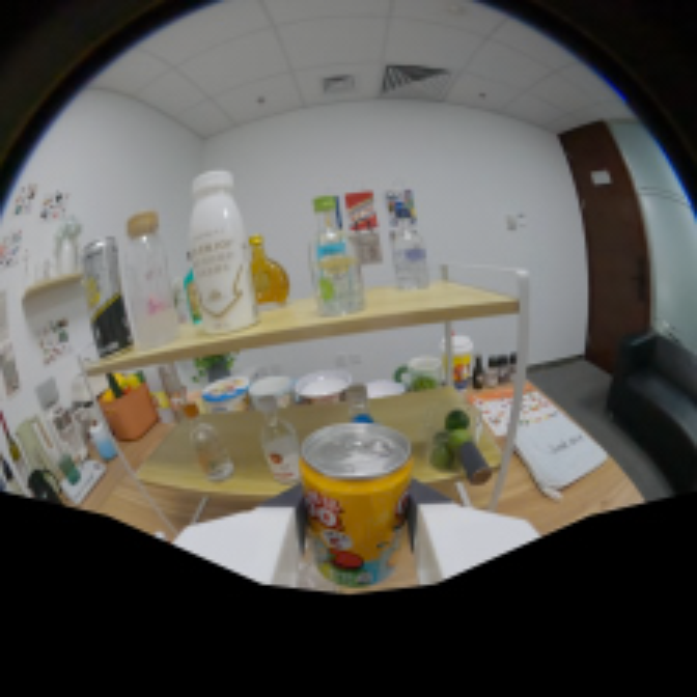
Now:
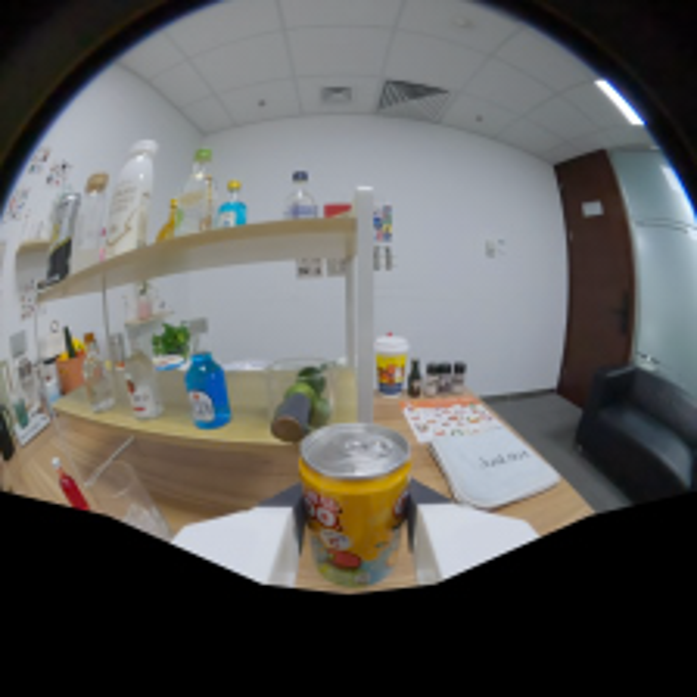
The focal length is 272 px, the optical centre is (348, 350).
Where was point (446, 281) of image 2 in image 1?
[473, 259]
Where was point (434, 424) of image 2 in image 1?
[503, 416]
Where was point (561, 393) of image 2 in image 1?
[589, 359]
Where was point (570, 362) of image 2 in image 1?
[595, 328]
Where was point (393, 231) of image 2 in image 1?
[417, 215]
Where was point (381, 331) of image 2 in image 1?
hidden
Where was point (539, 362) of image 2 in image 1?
[567, 330]
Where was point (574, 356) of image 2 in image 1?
[598, 322]
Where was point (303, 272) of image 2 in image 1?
hidden
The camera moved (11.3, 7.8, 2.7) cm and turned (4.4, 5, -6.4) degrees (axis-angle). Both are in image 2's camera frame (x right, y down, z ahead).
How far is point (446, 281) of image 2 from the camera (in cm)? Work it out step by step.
In image 1: (473, 259)
Lens distortion: too large to triangulate
Depth by eye ≈ 200.6 cm
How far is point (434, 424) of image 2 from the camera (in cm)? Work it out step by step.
In image 1: (503, 416)
Lens distortion: too large to triangulate
Depth by eye ≈ 53.4 cm
